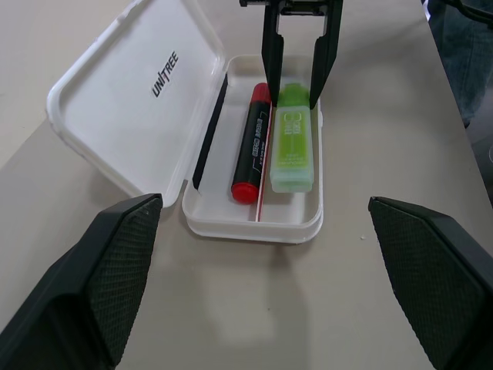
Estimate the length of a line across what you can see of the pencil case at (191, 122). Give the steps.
Actual size ≈ 16.3 cm
Edges: (92, 43), (321, 226)
Size in pixels = √((321 − 92)² + (226 − 43)²) = 293 px
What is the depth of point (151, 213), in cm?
9.3
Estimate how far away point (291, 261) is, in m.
0.180
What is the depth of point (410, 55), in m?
0.296
